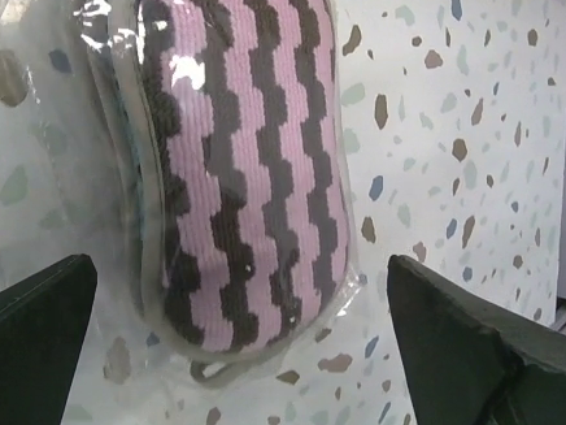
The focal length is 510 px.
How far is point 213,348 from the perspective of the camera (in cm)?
17.6

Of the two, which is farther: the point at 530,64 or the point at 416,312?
the point at 530,64

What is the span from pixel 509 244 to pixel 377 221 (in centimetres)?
19.7

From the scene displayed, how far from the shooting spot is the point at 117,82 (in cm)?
14.4

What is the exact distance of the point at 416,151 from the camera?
1.076ft

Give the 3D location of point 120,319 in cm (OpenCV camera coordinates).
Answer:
(-6.6, 4.3, 20.7)

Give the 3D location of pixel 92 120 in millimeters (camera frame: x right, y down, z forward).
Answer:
(-71, -34, 183)

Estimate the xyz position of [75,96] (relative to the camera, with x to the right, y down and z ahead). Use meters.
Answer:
(-0.075, -0.042, 0.177)

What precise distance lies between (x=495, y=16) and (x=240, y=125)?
292mm

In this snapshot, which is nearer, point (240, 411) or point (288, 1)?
point (288, 1)

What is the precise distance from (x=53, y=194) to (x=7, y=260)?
27mm

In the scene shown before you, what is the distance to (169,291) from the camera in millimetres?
163

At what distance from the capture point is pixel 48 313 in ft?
0.38

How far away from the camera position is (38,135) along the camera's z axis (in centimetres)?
17.2

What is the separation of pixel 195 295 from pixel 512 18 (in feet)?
1.14

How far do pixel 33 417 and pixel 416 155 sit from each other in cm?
27.3

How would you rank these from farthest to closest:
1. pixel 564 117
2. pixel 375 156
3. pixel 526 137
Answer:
pixel 564 117
pixel 526 137
pixel 375 156

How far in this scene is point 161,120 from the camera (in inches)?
5.79

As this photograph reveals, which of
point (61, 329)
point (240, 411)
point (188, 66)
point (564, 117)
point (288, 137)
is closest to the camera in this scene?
point (61, 329)

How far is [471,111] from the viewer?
0.37 meters

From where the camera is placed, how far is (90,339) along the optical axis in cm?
20.0

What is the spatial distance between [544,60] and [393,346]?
0.28m

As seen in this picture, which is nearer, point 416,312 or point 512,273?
point 416,312
